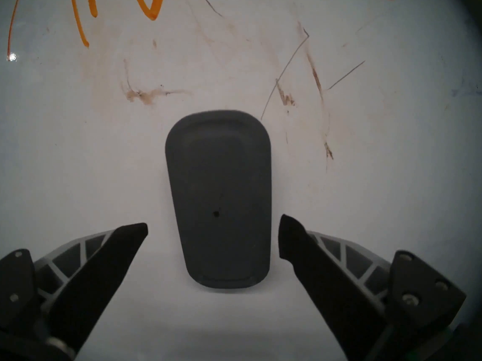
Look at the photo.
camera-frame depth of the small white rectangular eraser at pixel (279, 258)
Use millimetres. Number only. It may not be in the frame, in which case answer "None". None
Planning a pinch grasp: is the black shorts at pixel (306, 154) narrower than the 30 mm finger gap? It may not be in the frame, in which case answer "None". None
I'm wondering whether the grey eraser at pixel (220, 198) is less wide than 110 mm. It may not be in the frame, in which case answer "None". yes
